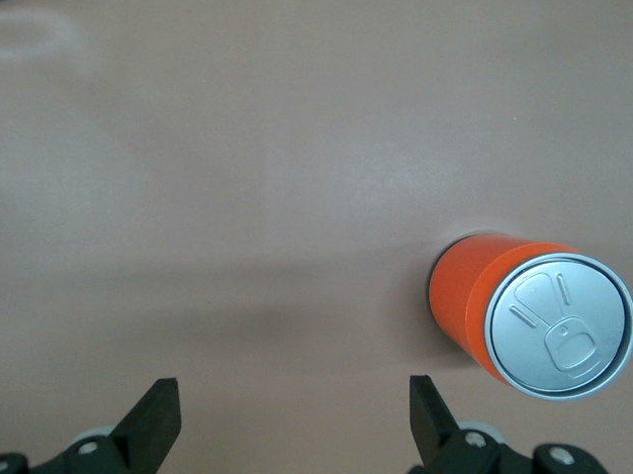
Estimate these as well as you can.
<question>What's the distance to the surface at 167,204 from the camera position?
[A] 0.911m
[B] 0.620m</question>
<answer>[B]</answer>
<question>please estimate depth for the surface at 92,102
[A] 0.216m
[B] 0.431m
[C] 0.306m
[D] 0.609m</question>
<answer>[D]</answer>
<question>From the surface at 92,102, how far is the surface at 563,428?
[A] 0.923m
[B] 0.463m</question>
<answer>[A]</answer>
